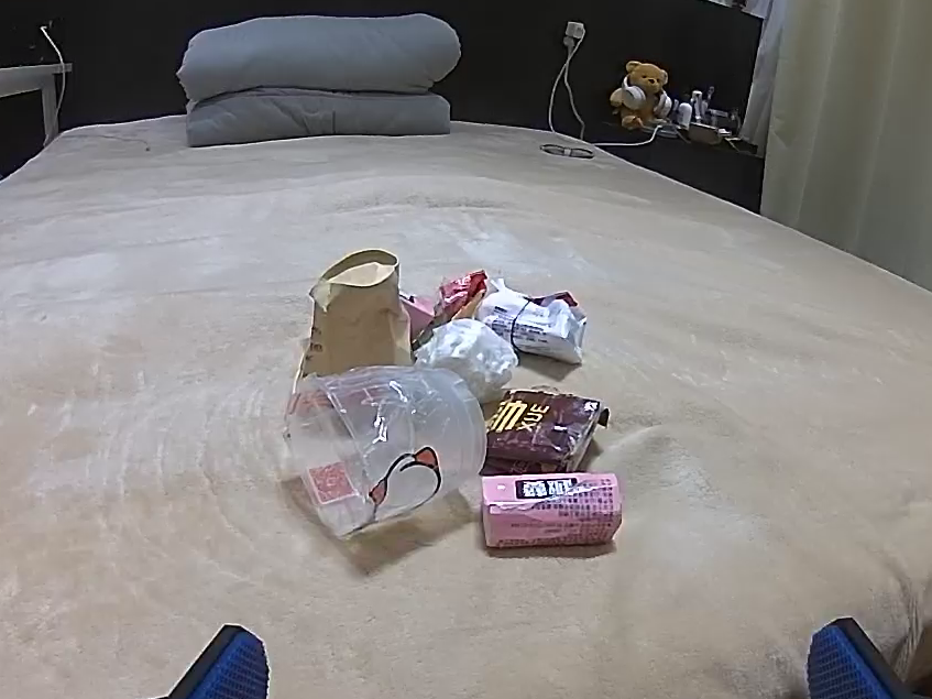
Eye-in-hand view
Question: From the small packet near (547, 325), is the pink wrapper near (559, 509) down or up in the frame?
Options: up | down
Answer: down

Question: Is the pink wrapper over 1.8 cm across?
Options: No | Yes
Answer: Yes

